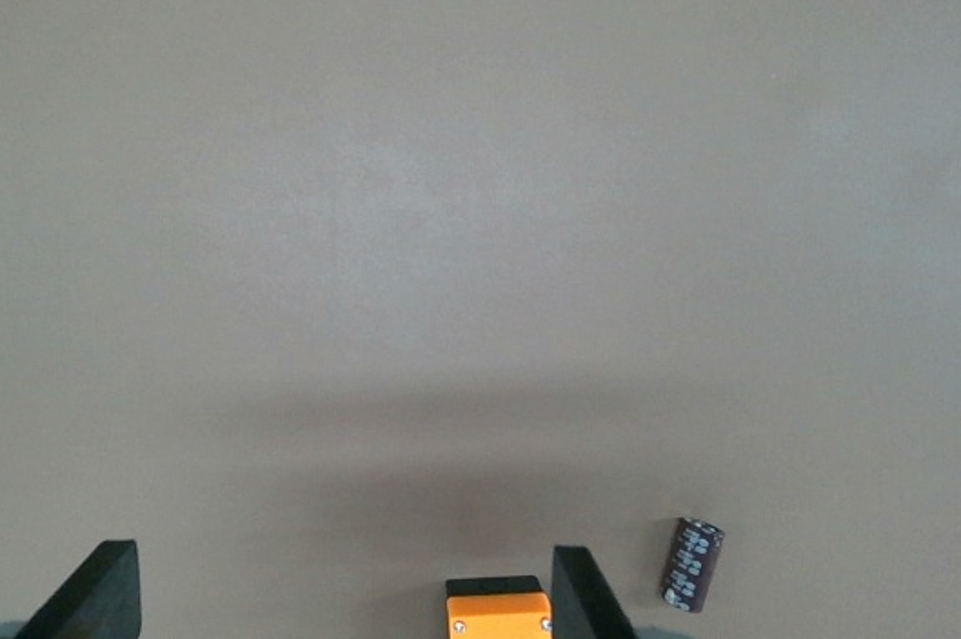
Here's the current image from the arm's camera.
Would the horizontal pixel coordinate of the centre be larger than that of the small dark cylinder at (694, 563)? No
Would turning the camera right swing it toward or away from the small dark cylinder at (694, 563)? Toward
